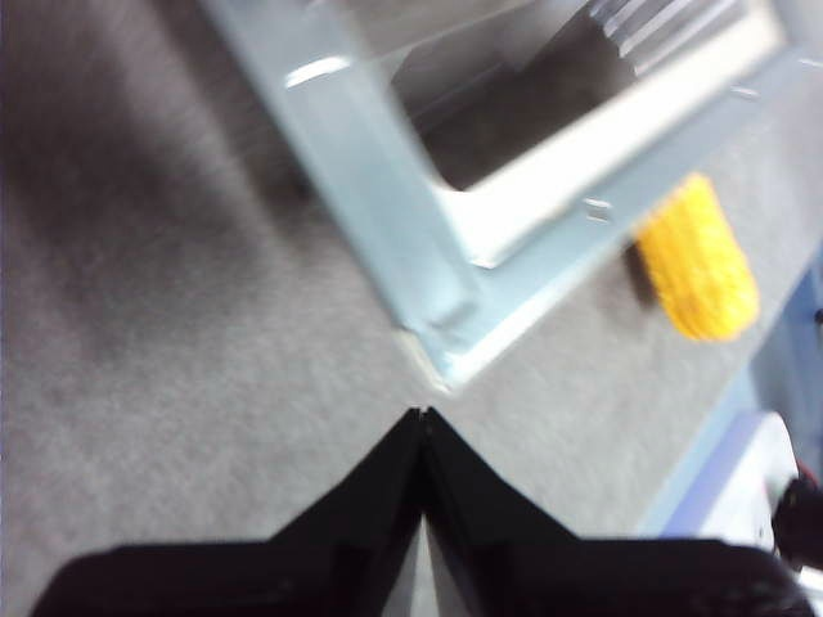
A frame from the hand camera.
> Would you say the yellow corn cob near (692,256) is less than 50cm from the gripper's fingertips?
yep
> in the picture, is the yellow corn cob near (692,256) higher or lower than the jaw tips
higher
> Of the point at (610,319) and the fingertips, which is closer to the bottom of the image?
the fingertips
